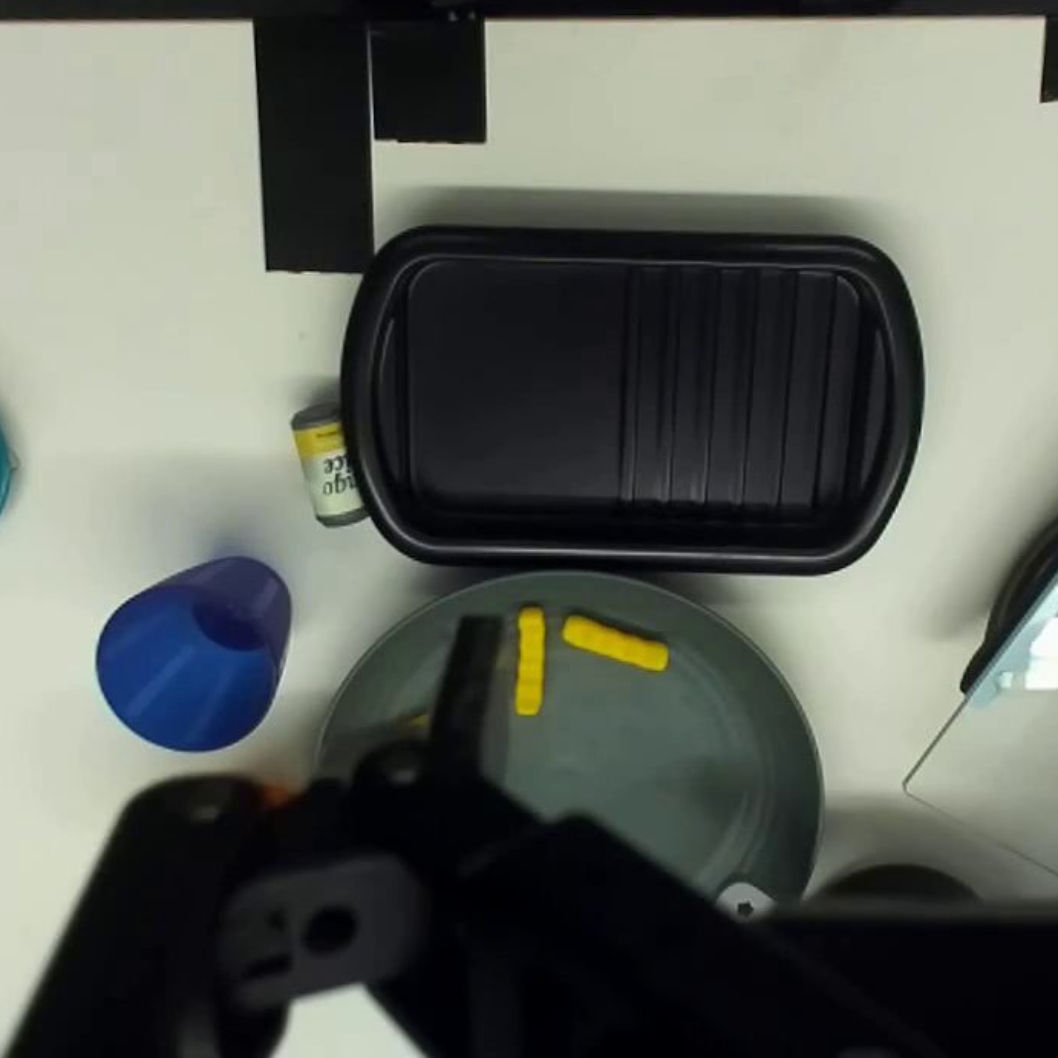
Question: What's the span of the black tray along its longest direction in inches? No need to be exact.
Answer: About 10 in

Question: In the real world, how wide is the black tray in inches? No need to be exact.
Answer: About 6 in

